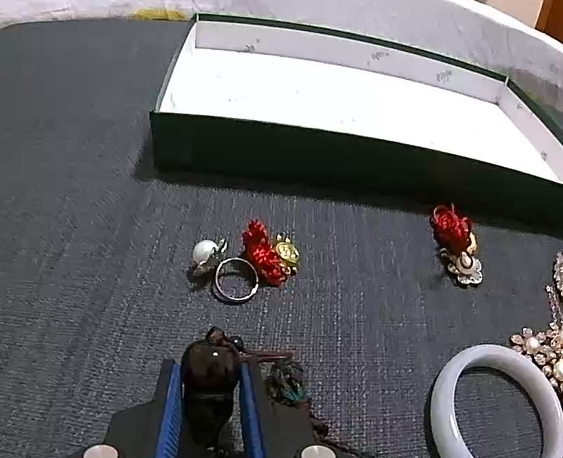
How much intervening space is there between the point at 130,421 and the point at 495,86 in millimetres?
462

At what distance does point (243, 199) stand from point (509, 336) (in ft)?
0.491

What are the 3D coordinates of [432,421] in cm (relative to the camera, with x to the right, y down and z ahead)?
(5.8, 6.8, 14.0)

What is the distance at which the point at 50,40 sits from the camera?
1.235 feet

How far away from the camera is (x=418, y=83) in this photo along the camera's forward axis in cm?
40.4

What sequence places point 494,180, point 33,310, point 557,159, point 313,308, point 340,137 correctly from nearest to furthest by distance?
point 33,310 < point 313,308 < point 340,137 < point 494,180 < point 557,159

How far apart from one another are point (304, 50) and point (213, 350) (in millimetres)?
339

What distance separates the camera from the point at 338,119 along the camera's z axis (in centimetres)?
30.3

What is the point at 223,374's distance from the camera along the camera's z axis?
0.355 ft

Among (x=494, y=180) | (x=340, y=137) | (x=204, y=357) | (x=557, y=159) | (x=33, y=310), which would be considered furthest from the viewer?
(x=557, y=159)

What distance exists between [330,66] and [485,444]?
1.111 feet

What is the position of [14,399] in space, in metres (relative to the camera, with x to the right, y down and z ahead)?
(-0.090, 0.058, 0.119)

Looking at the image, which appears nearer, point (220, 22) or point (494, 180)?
point (494, 180)

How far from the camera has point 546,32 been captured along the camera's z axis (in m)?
1.850

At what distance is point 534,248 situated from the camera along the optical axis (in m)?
0.242

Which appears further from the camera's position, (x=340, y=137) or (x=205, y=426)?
(x=340, y=137)

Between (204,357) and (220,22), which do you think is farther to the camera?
(220,22)

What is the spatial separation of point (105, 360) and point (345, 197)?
0.496 feet

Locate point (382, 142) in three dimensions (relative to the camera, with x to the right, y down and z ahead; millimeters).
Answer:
(53, -45, 217)

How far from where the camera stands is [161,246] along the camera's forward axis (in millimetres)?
186

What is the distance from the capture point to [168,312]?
161 mm

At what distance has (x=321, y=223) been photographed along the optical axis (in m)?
0.217

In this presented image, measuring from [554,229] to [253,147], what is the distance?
218 mm
